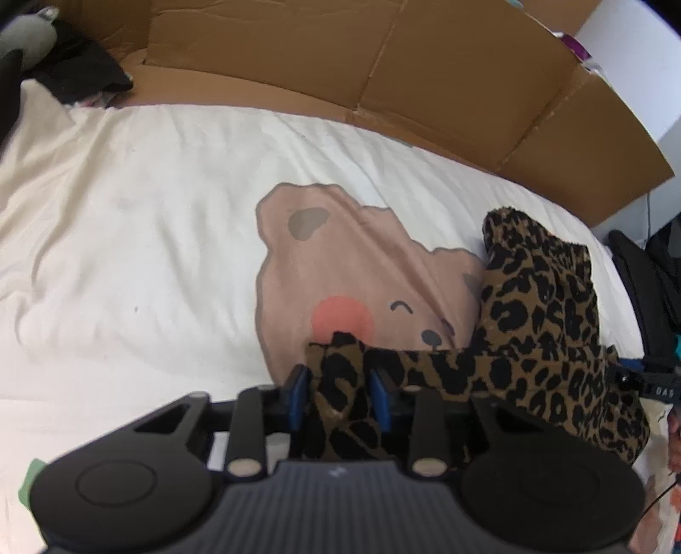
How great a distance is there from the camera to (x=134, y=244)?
15.3 centimetres

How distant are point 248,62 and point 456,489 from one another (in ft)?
1.439

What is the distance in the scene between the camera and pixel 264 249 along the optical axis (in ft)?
0.596

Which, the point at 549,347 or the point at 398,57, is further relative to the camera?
the point at 398,57

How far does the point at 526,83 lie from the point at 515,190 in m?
0.143

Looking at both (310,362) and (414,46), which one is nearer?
(310,362)

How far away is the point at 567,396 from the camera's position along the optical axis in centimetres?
16.5

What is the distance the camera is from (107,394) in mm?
117

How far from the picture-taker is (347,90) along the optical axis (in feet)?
1.051

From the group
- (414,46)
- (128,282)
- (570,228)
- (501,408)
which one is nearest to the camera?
(501,408)

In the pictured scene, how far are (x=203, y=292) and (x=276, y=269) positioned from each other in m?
0.044

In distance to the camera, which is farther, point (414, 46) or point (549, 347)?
point (414, 46)

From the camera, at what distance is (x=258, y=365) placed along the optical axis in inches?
5.95

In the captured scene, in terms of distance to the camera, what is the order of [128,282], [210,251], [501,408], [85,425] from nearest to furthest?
[501,408]
[85,425]
[128,282]
[210,251]

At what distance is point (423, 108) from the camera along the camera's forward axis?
0.323 meters

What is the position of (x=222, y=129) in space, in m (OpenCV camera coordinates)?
(-0.093, -0.141, 0.220)

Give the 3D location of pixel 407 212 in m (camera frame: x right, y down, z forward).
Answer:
(0.057, -0.071, 0.240)

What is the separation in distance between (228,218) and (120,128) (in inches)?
5.63

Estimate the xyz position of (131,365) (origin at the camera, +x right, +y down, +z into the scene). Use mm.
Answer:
(-99, 31, 128)

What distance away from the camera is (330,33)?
0.865 ft

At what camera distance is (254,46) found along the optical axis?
28.3 cm

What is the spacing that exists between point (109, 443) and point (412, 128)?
409 millimetres

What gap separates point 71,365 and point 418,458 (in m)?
0.159
